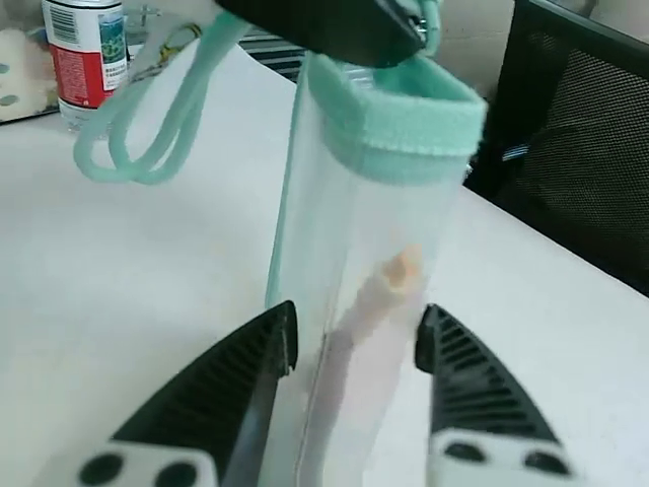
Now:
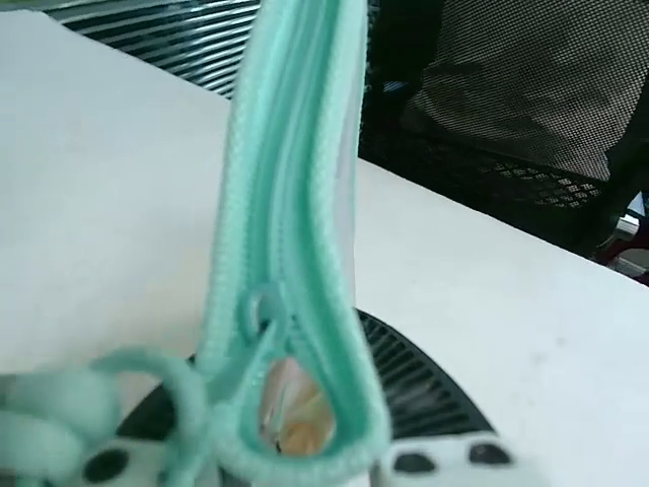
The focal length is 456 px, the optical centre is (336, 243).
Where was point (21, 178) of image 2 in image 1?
[242, 171]
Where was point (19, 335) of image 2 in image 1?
[230, 289]
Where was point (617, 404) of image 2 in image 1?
out of view
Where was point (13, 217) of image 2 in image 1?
[234, 200]
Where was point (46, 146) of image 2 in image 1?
[262, 151]
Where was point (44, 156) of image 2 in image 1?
[260, 159]
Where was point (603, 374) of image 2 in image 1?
out of view
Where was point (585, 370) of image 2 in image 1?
out of view
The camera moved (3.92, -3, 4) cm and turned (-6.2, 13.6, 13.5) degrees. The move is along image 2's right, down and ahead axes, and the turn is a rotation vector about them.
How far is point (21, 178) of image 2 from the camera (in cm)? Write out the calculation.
Same point in image 1: (242, 171)
Lens distortion: small
Without the rotation = (242, 171) rotated by (6.2, -13.6, -13.5) degrees = (96, 151)
Disparity in x = 96 − 21 = 75 px
Pixels from centre = 96 − 336 = -240 px
Depth = (focal length × move right − pixels from centre × move ahead) / disparity = (456 × 3.92 − (-240) × 4) / 75 = (1787.52 − (-960)) / 75 = 2747.52 / 75 = 36.6 cm
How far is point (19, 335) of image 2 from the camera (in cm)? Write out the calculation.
Same point in image 1: (230, 289)
Lens distortion: small
Without the rotation = (230, 289) rotated by (6.2, -13.6, -13.5) degrees = (119, 280)
Disparity in x = 119 − 19 = 100 px
Pixels from centre = 119 − 336 = -217 px
Depth = (focal length × move right − pixels from centre × move ahead) / disparity = (456 × 3.92 − (-217) × 4) / 100 = (1787.52 − (-868)) / 100 = 2655.52 / 100 = 26.6 cm
